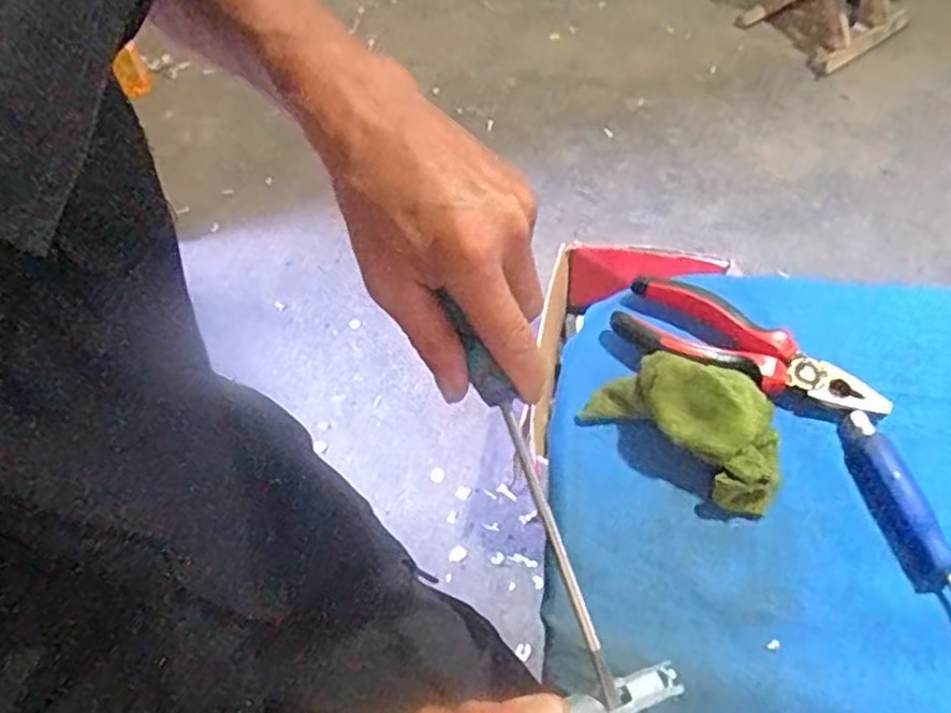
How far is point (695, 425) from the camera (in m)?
0.387
